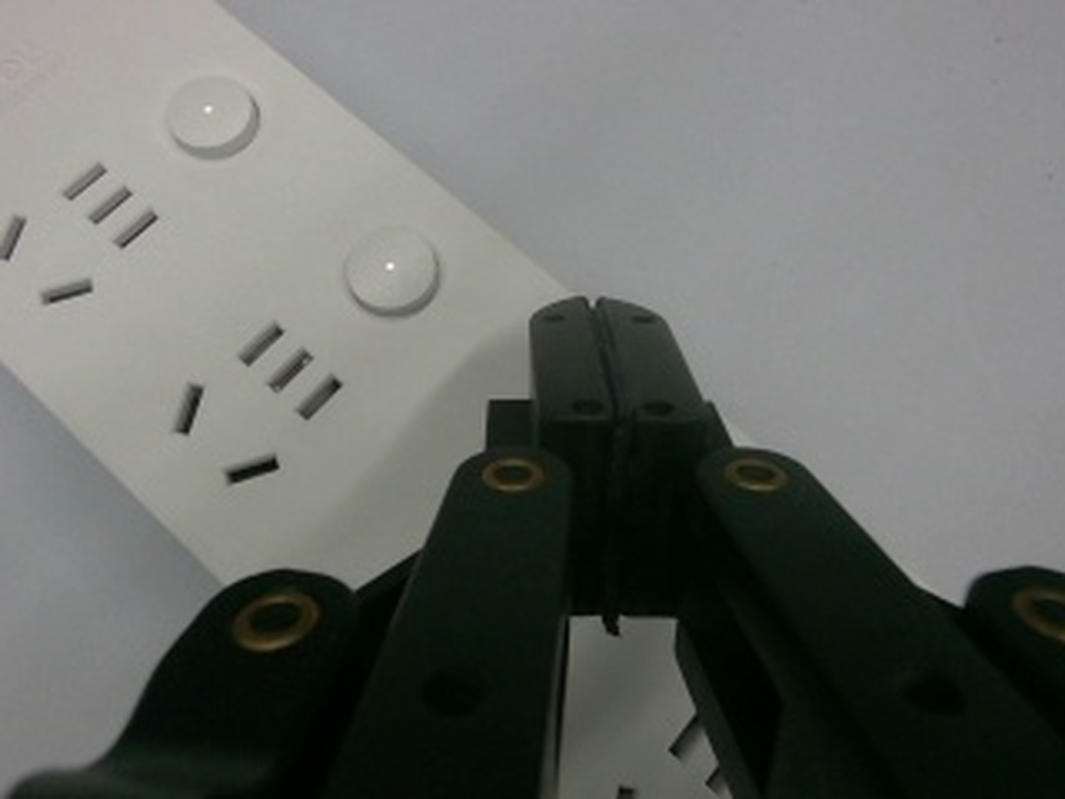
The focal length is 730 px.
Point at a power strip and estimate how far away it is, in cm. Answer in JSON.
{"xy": [227, 281], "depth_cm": 11.4}
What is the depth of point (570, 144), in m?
0.158
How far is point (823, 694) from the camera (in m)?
0.049
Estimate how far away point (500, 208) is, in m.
0.153
